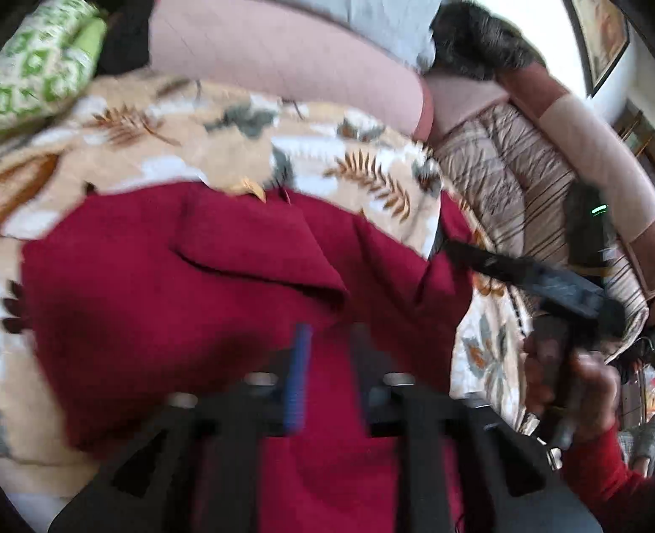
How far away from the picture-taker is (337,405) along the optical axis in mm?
169

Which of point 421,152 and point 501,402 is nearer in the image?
point 501,402

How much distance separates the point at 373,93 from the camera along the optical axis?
0.451m

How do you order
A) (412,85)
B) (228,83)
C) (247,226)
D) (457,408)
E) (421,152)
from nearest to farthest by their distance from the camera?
(457,408) < (247,226) < (228,83) < (412,85) < (421,152)

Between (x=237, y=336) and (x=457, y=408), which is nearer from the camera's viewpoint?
(x=457, y=408)

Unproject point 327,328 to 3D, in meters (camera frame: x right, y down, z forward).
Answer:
(0.000, 0.050, 0.203)

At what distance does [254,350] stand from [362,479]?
0.426 ft

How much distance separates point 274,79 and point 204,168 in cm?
23.9

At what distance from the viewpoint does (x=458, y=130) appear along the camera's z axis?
23.29 inches

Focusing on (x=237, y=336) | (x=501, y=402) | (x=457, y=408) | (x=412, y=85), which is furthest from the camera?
(x=412, y=85)

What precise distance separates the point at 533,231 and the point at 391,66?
0.523 m

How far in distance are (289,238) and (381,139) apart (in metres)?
0.413

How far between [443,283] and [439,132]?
1.798 feet

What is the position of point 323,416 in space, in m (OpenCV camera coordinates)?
(-0.003, 0.105, 0.160)

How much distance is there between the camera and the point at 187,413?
0.197 ft

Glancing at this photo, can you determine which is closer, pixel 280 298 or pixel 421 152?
pixel 280 298

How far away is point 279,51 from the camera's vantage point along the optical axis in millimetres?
322

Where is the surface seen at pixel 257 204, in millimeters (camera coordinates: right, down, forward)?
(-67, -60, 239)

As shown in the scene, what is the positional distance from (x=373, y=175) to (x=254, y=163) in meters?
0.214

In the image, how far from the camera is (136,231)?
0.160 meters

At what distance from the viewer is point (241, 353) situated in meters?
0.156

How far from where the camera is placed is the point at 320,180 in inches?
13.21

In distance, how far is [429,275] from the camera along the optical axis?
1.031ft
